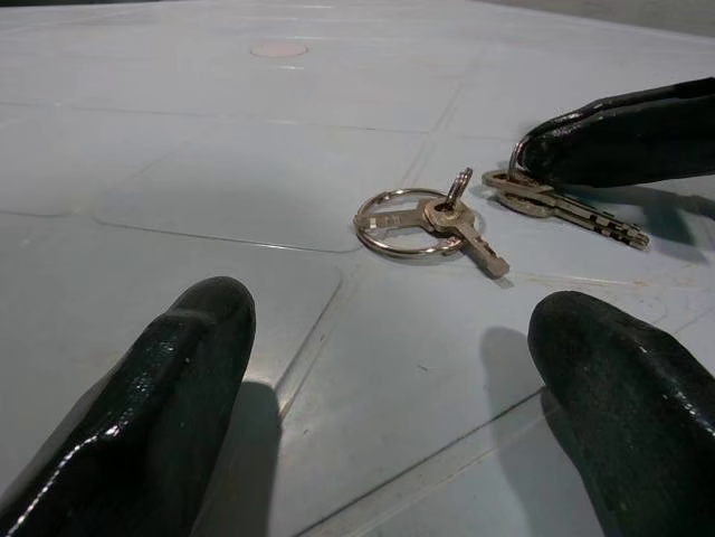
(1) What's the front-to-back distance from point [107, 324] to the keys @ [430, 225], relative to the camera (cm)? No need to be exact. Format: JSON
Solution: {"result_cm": 4}
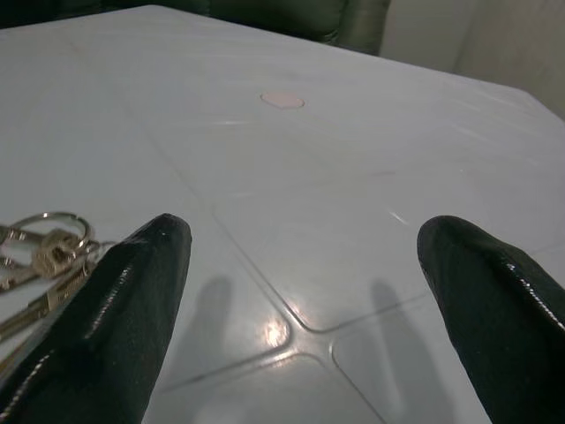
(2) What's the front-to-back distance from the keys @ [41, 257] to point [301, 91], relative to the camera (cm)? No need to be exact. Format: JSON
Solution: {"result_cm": 25}
